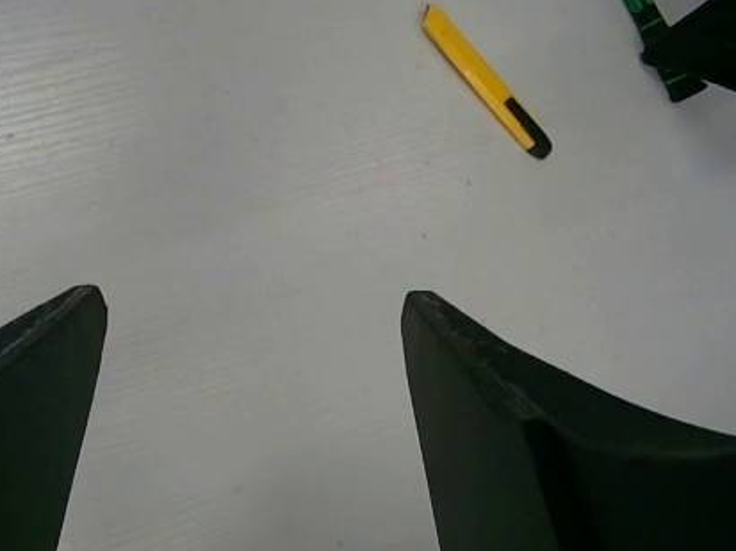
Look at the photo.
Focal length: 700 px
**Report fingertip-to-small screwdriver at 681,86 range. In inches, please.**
My estimate: 14.0 inches.

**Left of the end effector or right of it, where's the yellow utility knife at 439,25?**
Pretty sure it's right.

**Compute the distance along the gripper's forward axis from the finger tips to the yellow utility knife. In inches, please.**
The yellow utility knife is 9.1 inches ahead.

